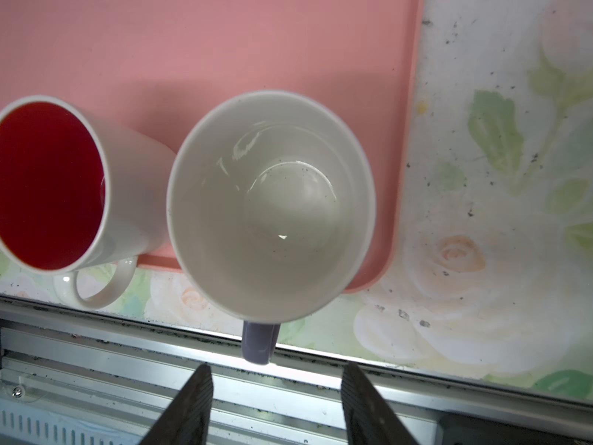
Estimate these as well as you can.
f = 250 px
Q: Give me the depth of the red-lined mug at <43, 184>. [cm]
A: 14.6
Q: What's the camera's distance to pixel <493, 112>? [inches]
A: 6.8
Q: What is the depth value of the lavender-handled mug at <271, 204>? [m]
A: 0.181
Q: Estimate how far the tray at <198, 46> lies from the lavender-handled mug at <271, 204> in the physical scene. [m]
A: 0.125
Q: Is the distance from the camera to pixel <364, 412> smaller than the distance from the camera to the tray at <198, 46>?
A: yes
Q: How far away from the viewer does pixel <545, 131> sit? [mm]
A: 170
